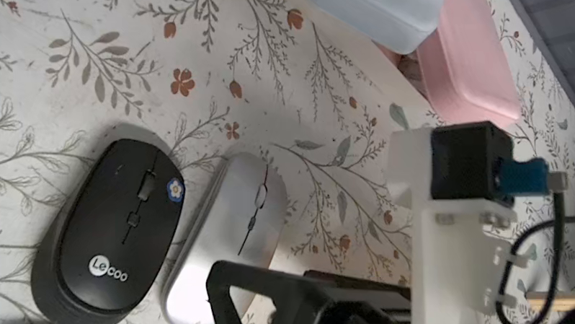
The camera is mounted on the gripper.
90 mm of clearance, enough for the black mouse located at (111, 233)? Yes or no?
Yes.
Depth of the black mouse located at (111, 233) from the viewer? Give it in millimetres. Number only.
243
